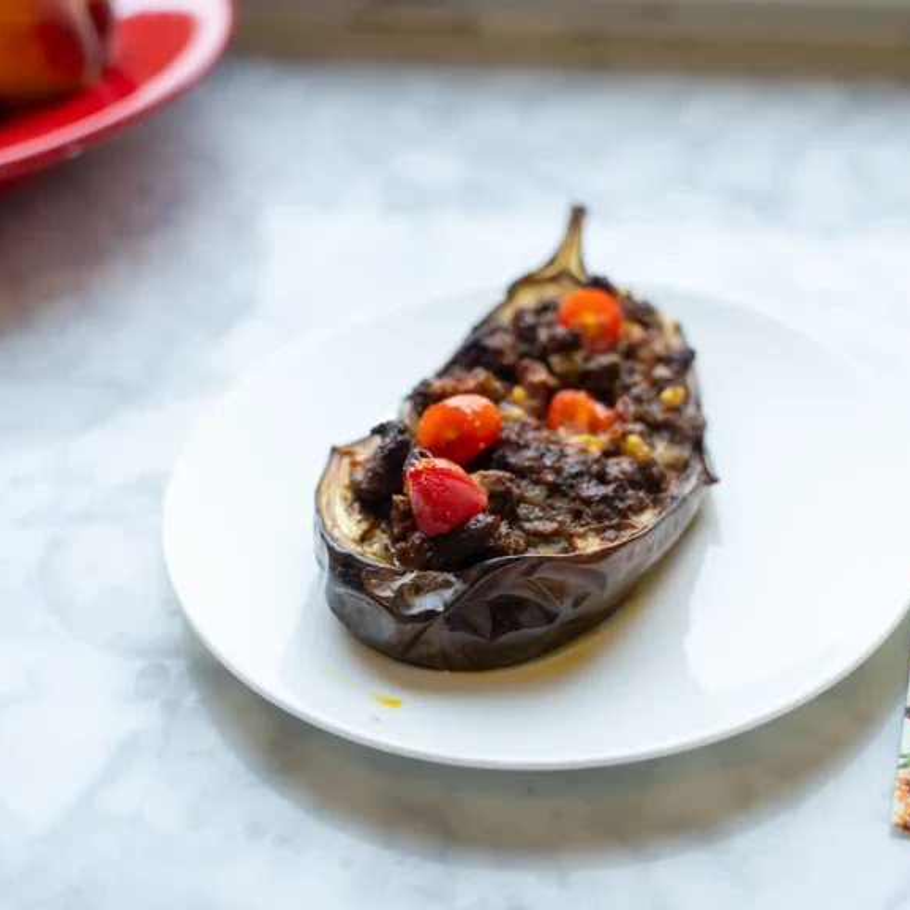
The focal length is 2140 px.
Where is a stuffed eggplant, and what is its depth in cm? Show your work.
Location: (520, 476)
Opposite edges: (368, 642), (665, 318)
Size in pixels = √((665 − 368)² + (642 − 318)²) = 440 px
Physical size ≈ 12.4 cm
Distance from the camera = focal length × physical size / size in pixels = 2140 × 12.4 / 440 = 60.3 cm
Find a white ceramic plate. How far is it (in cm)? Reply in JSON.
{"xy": [673, 639], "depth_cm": 59.5}
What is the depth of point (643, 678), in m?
0.582
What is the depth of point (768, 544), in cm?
62.7
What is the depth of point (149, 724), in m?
0.595
